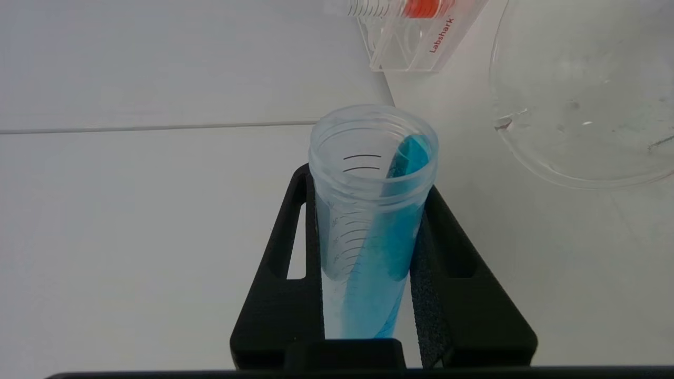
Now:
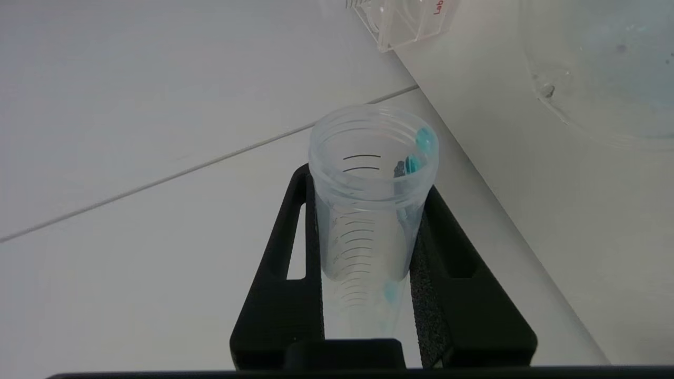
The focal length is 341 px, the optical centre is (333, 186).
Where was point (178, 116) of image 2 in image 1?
[156, 73]
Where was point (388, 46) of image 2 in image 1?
[380, 67]
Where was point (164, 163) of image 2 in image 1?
[124, 113]
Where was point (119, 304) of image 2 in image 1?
[18, 241]
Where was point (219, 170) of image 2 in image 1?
[180, 137]
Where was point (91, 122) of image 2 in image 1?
[61, 49]
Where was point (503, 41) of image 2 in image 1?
[483, 94]
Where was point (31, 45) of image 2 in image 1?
out of view
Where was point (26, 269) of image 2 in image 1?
out of view
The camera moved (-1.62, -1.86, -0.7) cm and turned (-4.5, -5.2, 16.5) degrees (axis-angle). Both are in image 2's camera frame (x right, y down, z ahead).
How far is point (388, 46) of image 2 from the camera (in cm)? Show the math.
Same point in image 1: (380, 67)
Lens distortion: small
Corrected for the turn = (380, 67) rotated by (4.5, 5.2, -16.5) degrees = (372, 21)
Parallax in y = 21 - 46 = -25 px
Pixels from centre = 21 - 186 = -165 px
Depth = (focal length * move down - pixels from centre * move ahead) / parallax = (341 * (-1.86) - (-165) * (-0.7)) / (-25) = (-634.26 - 115.5) / (-25) = -749.76 / (-25) = 30.0 cm
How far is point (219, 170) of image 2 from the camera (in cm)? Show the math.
Same point in image 1: (180, 137)
Lens distortion: small
Corrected for the turn = (180, 137) rotated by (4.5, 5.2, -16.5) degrees = (203, 152)
Parallax in y = 152 - 170 = -18 px
Pixels from centre = 152 - 186 = -34 px
Depth = (focal length * move down - pixels from centre * move ahead) / parallax = (341 * (-1.86) - (-34) * (-0.7)) / (-18) = (-634.26 - 23.8) / (-18) = -658.06 / (-18) = 36.6 cm
